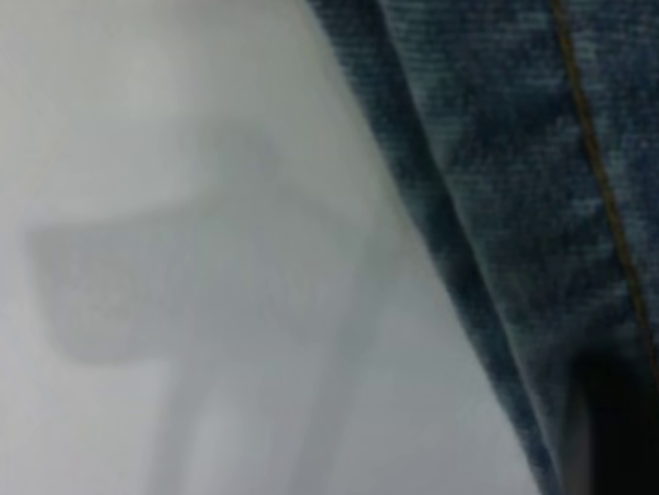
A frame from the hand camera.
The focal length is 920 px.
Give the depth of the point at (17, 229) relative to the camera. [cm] Looks like 14 cm.
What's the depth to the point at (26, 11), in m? 0.12 m.
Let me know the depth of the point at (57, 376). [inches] It's roughly 6 in from the lens.
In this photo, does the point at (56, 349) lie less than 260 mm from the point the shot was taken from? Yes
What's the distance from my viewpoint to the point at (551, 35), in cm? Depth: 10 cm.
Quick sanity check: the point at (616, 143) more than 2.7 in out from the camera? Yes
